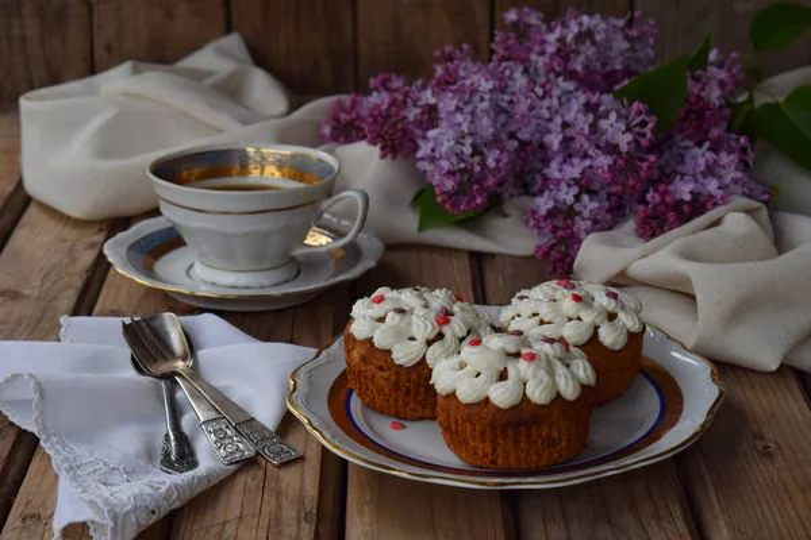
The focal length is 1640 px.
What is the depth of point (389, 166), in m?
1.001
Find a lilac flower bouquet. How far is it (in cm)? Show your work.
Position in the image: (561, 131)
Edge pixels: (330, 115), (748, 143)
Apparent size = √((748 - 330)² + (143 - 115)²) = 419 px
Real size ≈ 24.1 cm
Distance from the camera = focal length · real size / apparent size = 1640 · 24.1 / 419 = 94.3 cm
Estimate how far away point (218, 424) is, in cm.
74.5
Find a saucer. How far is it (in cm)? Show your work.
Position in the image: (177, 261)
Edge pixels: (107, 258), (372, 266)
Apparent size = √((372 - 107)² + (266 - 258)²) = 265 px
Real size ≈ 14.7 cm
Distance from the camera = focal length · real size / apparent size = 1640 · 14.7 / 265 = 91.0 cm
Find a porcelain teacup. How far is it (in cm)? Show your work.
Position in the image: (250, 209)
Edge pixels: (158, 204), (364, 212)
Apparent size = √((364 - 158)² + (212 - 204)²) = 206 px
Real size ≈ 11.1 cm
Distance from the camera = focal length · real size / apparent size = 1640 · 11.1 / 206 = 88.4 cm
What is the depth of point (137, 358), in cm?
79.1
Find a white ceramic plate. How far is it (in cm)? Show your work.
Position in the image: (612, 424)
Edge pixels: (308, 428), (714, 412)
Apparent size = √((714 - 308)² + (428 - 412)²) = 406 px
Real size ≈ 18.2 cm
Distance from the camera = focal length · real size / apparent size = 1640 · 18.2 / 406 = 73.5 cm
